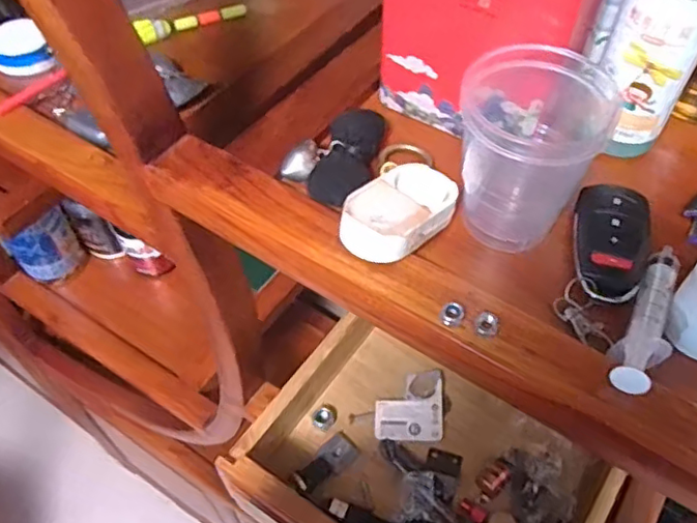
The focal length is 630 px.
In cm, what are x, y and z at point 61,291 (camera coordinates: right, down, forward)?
(-35.3, 4.0, 80.7)

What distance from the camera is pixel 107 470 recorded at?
171.9 cm

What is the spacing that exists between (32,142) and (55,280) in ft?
1.415

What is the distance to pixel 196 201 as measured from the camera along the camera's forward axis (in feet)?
1.018

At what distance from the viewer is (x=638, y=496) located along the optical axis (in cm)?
47.0

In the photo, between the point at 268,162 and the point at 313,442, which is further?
the point at 313,442

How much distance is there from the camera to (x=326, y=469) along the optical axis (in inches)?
18.57

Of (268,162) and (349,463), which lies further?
(349,463)

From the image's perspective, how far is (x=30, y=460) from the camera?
1.662 meters

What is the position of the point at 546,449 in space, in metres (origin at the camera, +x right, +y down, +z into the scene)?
(0.158, 0.150, 0.482)

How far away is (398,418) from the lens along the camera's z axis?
0.491m

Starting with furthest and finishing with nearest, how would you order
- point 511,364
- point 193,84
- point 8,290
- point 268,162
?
point 8,290
point 193,84
point 268,162
point 511,364

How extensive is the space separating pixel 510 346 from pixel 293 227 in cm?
11.2

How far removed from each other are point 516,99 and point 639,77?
0.057m

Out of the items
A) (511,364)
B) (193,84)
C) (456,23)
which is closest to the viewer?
(511,364)

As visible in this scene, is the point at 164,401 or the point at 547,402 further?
the point at 164,401

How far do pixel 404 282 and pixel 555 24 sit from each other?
0.423ft

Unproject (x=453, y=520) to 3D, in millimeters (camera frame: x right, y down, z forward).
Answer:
(76, 187, 439)

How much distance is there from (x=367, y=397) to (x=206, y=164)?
0.271m

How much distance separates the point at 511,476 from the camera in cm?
45.9

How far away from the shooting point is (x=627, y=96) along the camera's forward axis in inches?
11.71

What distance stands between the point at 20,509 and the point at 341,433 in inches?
58.56

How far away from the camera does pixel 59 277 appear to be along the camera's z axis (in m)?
0.796
